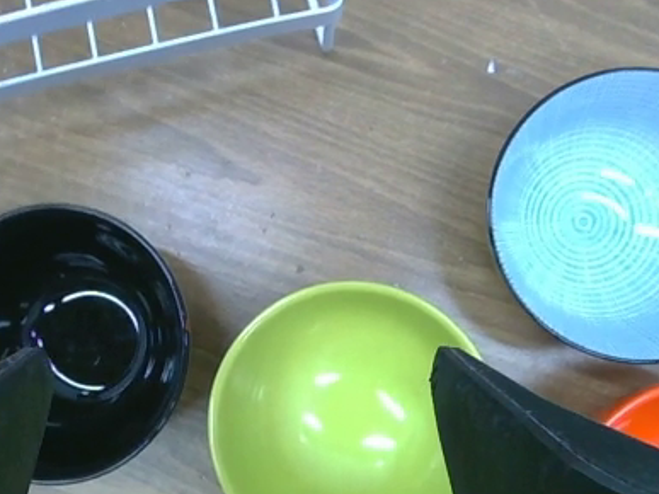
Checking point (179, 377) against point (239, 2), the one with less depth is point (179, 377).
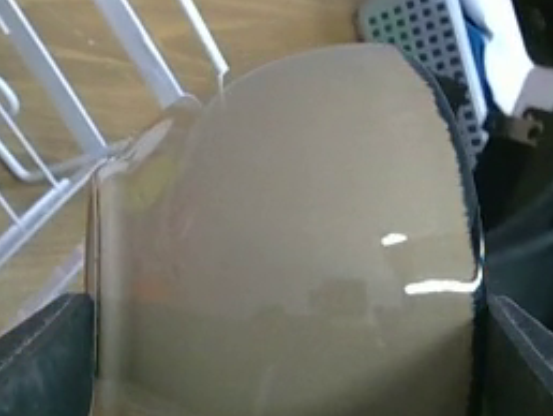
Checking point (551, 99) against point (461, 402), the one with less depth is point (461, 402).
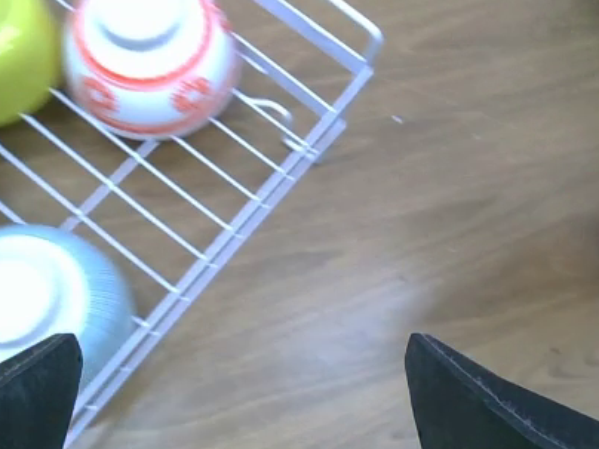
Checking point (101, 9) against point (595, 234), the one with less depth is point (101, 9).
